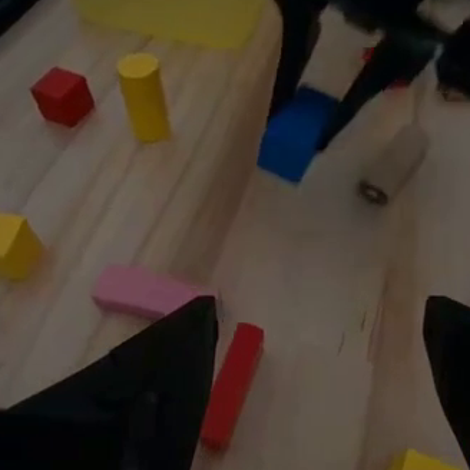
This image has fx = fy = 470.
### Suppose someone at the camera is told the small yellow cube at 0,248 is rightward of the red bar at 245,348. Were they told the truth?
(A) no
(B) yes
A

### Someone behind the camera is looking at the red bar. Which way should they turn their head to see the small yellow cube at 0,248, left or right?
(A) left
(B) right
A

